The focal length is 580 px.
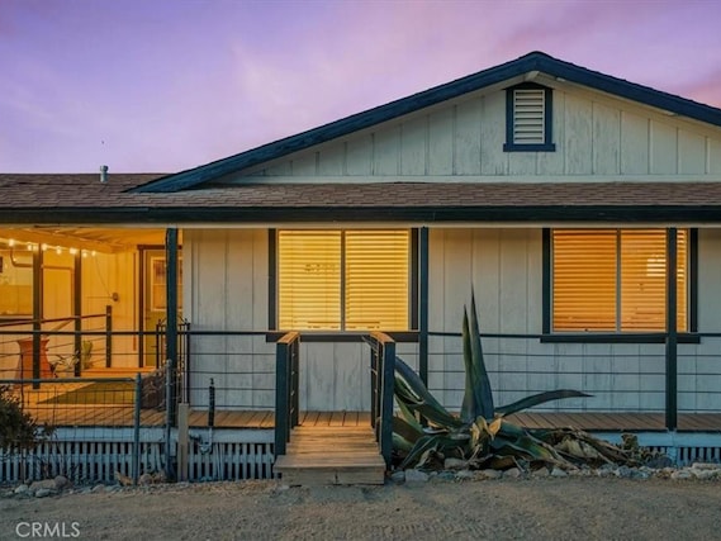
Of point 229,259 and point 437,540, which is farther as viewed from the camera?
point 229,259

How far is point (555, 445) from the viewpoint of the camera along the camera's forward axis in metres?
6.07

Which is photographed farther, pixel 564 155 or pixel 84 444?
pixel 564 155

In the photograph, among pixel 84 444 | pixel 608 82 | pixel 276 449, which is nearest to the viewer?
pixel 276 449

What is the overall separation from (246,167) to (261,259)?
1.25 metres

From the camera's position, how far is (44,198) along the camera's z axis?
275 inches

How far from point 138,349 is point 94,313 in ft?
3.37

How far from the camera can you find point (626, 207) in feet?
21.4

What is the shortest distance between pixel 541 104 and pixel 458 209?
2583 mm

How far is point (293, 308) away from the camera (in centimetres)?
776

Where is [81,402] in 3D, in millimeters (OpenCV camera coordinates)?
(-3937, 1861, 8106)

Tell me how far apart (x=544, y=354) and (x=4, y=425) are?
246 inches

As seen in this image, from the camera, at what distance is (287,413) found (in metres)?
5.53

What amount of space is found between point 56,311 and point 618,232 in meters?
8.85

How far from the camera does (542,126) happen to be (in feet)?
26.3

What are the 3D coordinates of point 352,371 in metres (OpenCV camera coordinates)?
(-0.10, 1.34, 7.69)

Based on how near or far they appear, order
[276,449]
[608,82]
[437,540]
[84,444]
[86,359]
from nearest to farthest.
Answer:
[437,540] < [276,449] < [84,444] < [608,82] < [86,359]

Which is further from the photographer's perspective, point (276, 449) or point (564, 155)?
point (564, 155)

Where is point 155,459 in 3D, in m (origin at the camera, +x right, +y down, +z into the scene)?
(-2.28, 2.10, 6.40)

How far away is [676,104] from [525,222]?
2.87 metres

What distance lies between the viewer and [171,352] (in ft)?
21.4

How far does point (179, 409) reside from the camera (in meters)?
6.00

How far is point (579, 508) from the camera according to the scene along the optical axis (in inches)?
181
